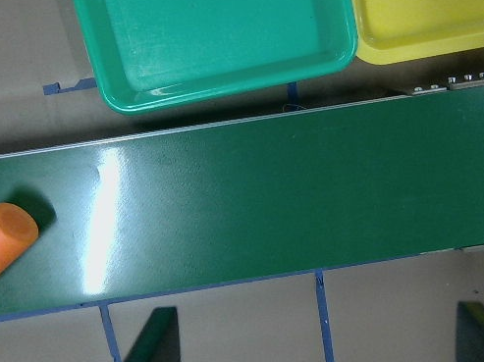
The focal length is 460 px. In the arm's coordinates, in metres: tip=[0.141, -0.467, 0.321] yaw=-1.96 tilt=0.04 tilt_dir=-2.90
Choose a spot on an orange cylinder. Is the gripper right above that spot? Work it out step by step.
Orange cylinder: pixel (5, 232)
Where the gripper would land: (288, 174)
Gap right in the image ≈ -0.246 m
Gap up in the image ≈ -0.040 m
Image right, in the arm's axes = (cos(yaw), sin(yaw)) = (cos(-1.96), sin(-1.96)) = (-0.379, -0.925)
Image up, in the arm's axes = (-sin(yaw), cos(yaw)) = (0.925, -0.379)
Move = gap right × image right + gap up × image up = -0.246 × (-0.379, -0.925) + (-0.040) × (0.925, -0.379) = (0.056, 0.243) m
Goal = tip + move = (0.141, -0.467) + (0.056, 0.243) = (0.197, -0.224) m
Distance to move = √(0.056² + 0.243²) = 0.249 m
Lined up (within 0.02 m)? 0.249 ≥ 0.02, so no
